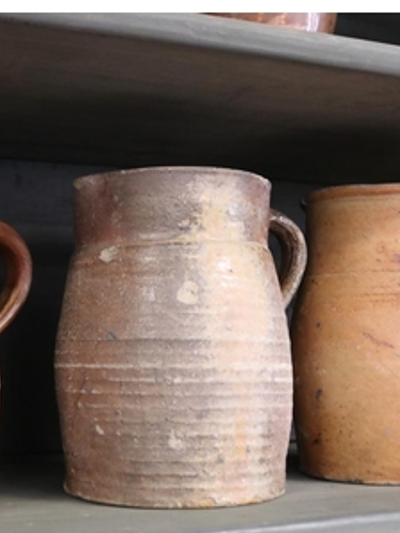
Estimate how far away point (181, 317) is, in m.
1.032
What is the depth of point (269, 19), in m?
1.093
